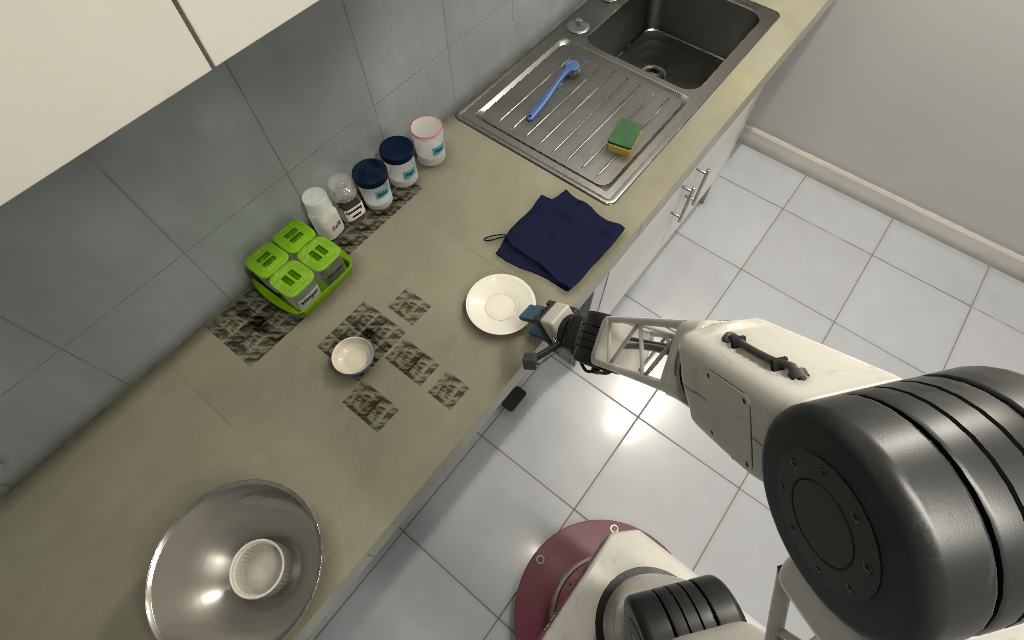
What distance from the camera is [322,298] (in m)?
1.128

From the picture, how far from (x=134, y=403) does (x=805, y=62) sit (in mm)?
2482

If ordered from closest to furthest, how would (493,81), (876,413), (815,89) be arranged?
1. (876,413)
2. (493,81)
3. (815,89)

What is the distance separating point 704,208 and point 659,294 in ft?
1.675

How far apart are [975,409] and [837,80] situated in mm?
2290

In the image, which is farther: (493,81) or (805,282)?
(805,282)

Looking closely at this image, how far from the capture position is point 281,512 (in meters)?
0.909

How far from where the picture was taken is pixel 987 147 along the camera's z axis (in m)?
1.890

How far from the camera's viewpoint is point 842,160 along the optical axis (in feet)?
7.423

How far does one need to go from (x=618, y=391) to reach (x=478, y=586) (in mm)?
815

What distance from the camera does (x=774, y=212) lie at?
2.311 m

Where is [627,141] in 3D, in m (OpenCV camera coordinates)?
(0.291, -0.449, 1.313)

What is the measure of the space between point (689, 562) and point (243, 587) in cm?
133.5

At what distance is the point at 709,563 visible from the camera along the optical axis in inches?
65.68

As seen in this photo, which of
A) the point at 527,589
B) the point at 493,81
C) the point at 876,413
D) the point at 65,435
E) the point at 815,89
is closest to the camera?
the point at 876,413

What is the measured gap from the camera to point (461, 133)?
137.2cm

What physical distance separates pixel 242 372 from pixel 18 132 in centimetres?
71.4

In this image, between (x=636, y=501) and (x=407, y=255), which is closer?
(x=407, y=255)

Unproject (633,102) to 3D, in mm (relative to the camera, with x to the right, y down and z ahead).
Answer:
(332, -594, 1426)

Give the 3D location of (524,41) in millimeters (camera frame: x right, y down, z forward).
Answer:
(36, -795, 1489)

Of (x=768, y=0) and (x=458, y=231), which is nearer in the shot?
(x=458, y=231)

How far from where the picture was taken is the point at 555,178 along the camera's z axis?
1.299 m

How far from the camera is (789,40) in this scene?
5.035 ft
